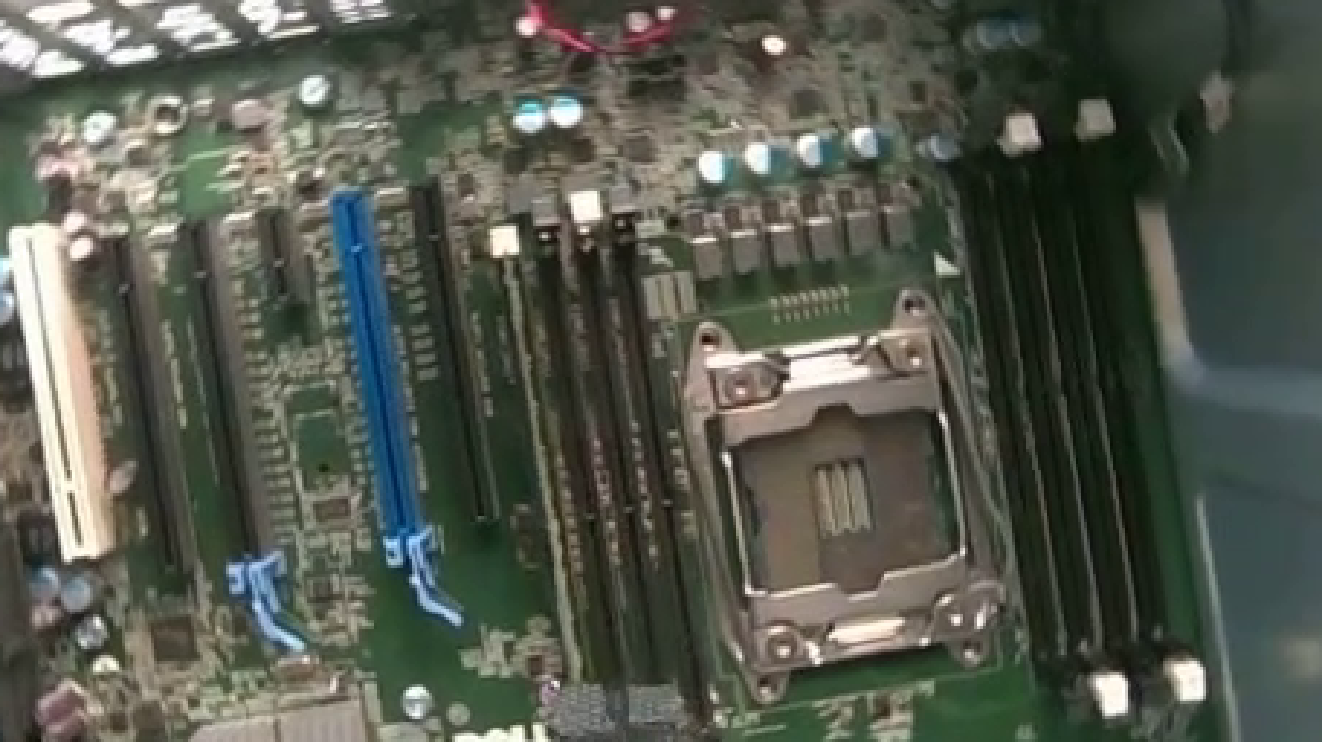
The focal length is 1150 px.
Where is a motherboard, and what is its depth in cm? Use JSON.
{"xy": [459, 369], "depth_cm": 29.9}
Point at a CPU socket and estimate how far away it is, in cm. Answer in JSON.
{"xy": [845, 546], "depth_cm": 30.7}
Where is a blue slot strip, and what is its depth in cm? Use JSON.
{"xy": [407, 543], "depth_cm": 29.5}
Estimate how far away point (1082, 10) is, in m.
0.312
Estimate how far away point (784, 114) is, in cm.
31.1
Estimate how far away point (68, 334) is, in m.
0.298
